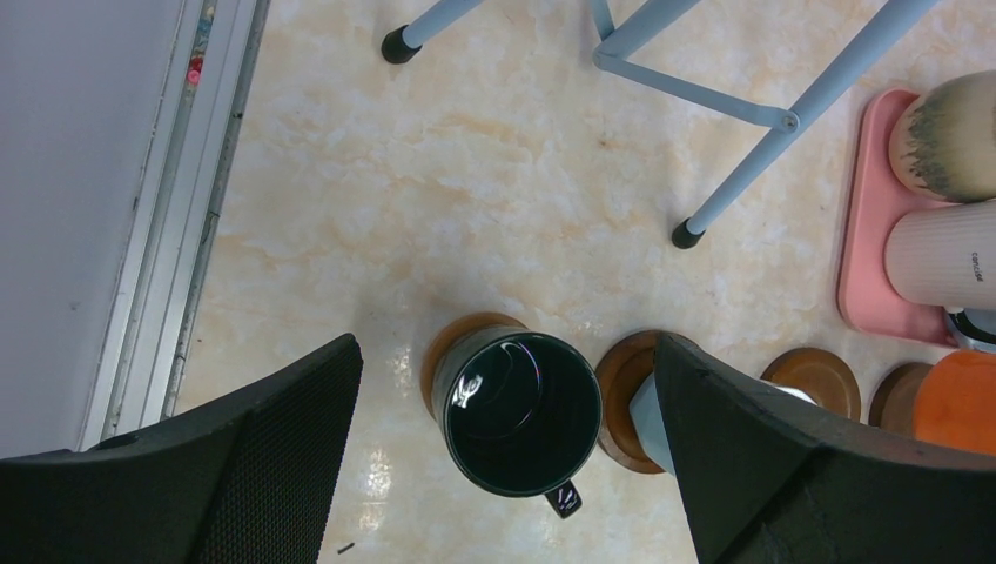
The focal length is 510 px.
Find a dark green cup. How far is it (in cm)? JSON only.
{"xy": [517, 400], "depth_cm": 35.2}
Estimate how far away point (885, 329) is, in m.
0.458
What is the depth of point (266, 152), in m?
0.315
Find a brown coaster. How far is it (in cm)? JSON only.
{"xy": [807, 369], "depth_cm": 42.6}
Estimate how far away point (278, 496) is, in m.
0.095
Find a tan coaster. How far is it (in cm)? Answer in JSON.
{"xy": [624, 369], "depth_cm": 37.6}
